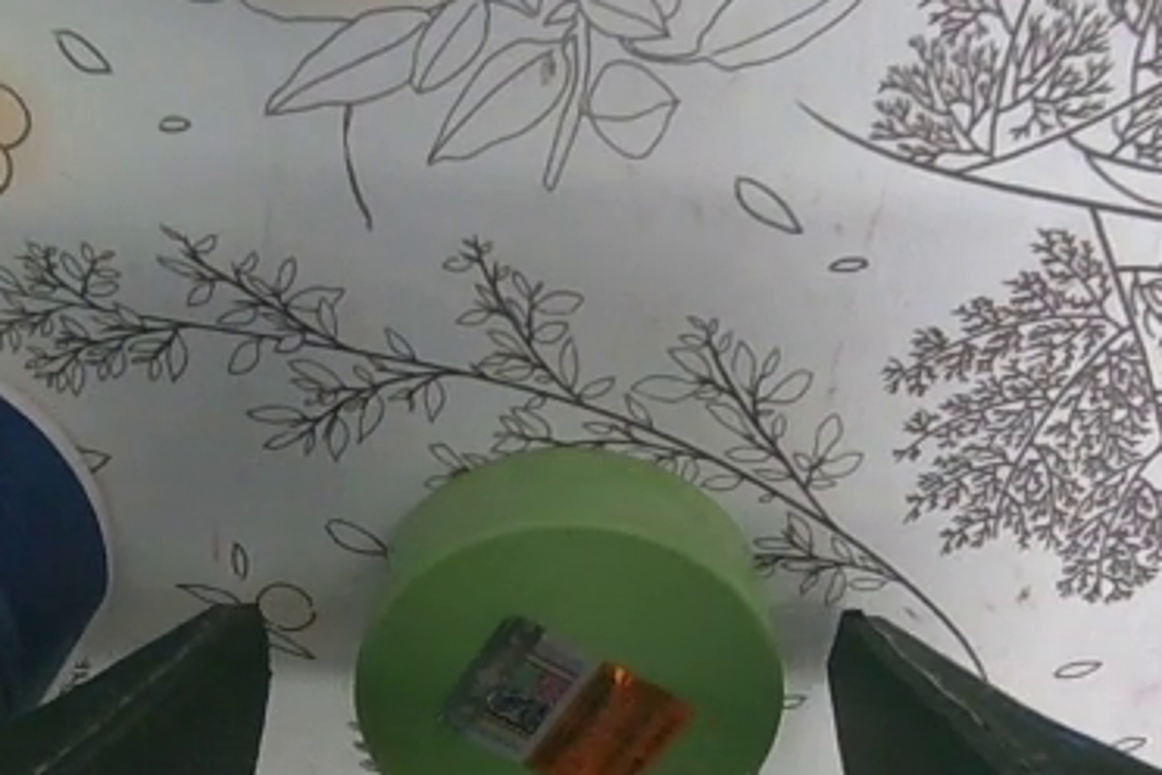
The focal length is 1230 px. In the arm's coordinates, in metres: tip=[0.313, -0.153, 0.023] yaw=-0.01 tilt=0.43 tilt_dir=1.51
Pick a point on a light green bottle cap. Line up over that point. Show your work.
Light green bottle cap: pixel (570, 648)
Where the gripper would land: (548, 643)
Offset right in the image ≈ 0.003 m
Offset up in the image ≈ 0.006 m
Image right, in the arm's axes = (cos(yaw), sin(yaw)) = (cos(-0.01), sin(-0.01)) = (1.000, -0.010)
Image up, in the arm's axes = (-sin(yaw), cos(yaw)) = (0.010, 1.000)
Move = offset right · image right + offset up · image up = 0.003 · (1.000, -0.010) + 0.006 · (0.010, 1.000) = (0.003, 0.006) m
New position = tip + move = (0.313, -0.153) + (0.003, 0.006) = (0.316, -0.147) m
Distance to move = √(0.003² + 0.006²) = 0.007 m
Lined up to begin with (within 0.02 m)? 0.007 < 0.02, so yes
